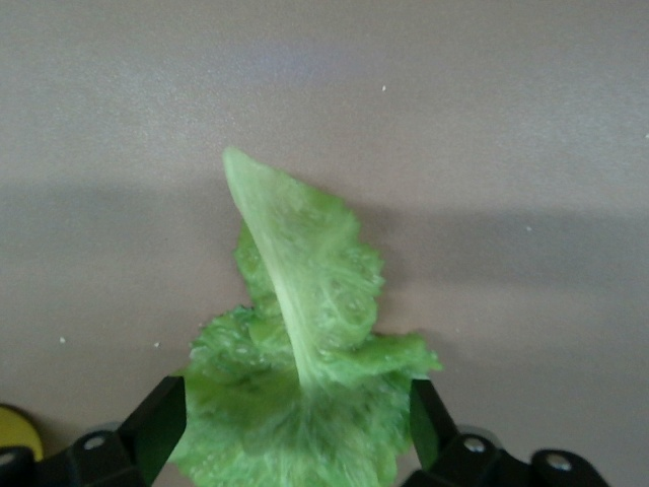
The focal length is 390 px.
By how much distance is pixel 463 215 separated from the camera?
158mm

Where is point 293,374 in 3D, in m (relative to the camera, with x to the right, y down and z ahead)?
(-0.013, 0.052, 0.156)

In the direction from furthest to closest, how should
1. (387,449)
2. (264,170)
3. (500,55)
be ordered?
1. (387,449)
2. (500,55)
3. (264,170)

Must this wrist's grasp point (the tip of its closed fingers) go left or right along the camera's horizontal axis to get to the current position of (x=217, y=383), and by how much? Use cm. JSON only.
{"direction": "left", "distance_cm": 3.5}

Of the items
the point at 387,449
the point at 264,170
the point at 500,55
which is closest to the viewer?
the point at 264,170

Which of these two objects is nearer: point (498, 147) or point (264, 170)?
point (264, 170)

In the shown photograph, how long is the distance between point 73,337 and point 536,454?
0.184 meters

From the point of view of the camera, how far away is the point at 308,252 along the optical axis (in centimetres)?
13.2

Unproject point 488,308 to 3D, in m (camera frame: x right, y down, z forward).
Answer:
(0.068, 0.027, 0.164)

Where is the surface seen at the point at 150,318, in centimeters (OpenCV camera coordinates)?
(-7.7, 3.2, 17.1)

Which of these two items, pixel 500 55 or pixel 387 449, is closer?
pixel 500 55

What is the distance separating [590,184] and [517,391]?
0.301 ft

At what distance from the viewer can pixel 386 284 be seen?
0.539 feet

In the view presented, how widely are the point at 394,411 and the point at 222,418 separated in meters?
0.071

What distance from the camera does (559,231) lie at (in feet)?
0.517

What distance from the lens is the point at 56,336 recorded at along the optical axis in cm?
17.5

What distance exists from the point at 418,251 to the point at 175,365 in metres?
0.118

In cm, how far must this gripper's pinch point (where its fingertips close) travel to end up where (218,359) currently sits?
3.8

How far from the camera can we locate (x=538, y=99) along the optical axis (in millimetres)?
149

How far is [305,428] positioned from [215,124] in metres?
0.126

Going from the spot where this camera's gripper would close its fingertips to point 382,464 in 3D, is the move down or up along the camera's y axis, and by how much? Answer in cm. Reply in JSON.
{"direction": "down", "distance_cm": 3.5}

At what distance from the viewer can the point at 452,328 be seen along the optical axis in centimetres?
16.6

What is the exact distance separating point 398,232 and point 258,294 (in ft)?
0.202

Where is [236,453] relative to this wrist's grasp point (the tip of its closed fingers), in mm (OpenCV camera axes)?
(-28, 30, 5)

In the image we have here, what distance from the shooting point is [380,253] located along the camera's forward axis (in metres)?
0.162

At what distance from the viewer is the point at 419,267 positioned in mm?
162

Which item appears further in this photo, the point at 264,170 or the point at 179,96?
the point at 179,96
